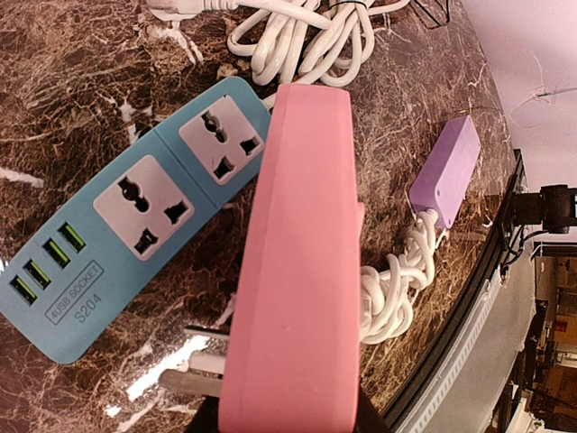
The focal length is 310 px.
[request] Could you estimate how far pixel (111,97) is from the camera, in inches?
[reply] 5.4 inches
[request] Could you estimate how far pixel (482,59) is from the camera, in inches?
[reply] 18.7 inches
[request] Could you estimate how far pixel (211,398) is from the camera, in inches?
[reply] 3.1 inches
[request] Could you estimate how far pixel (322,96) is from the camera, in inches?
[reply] 4.5 inches
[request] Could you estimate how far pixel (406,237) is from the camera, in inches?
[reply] 10.8 inches
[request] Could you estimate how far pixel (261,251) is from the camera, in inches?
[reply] 3.0 inches
